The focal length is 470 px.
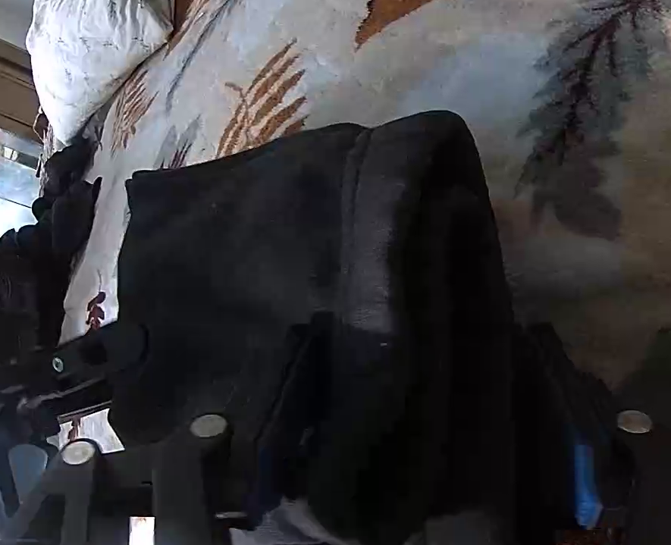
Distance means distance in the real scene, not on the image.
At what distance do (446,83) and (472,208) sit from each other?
0.229ft

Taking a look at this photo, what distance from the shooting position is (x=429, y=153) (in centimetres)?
10.6

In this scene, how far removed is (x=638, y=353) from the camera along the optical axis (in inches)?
3.59

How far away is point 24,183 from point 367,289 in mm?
1359

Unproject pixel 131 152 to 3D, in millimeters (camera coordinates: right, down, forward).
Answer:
(-225, -120, 461)

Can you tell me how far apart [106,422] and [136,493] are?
33.6 cm

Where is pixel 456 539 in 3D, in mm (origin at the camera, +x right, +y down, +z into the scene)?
(23, 58, 87)

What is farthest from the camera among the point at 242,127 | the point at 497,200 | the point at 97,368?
the point at 242,127

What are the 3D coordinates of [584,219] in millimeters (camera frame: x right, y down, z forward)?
(64, -13, 108)

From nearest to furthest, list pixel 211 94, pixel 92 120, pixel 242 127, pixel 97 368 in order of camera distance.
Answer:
pixel 97 368
pixel 242 127
pixel 211 94
pixel 92 120

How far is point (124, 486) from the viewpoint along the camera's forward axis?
2.92 inches

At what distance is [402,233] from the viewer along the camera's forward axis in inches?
3.97

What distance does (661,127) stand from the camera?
94 mm

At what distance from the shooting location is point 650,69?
0.097 metres

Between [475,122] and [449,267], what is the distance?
0.063 m

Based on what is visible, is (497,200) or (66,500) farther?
(497,200)

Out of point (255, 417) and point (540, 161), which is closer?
point (255, 417)

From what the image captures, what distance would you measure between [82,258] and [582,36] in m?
0.559

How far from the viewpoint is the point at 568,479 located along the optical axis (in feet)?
0.231

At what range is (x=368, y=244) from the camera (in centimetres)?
10.5

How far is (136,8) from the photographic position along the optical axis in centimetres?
45.6

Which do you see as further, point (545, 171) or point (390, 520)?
point (545, 171)

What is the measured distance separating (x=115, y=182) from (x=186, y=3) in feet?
0.730
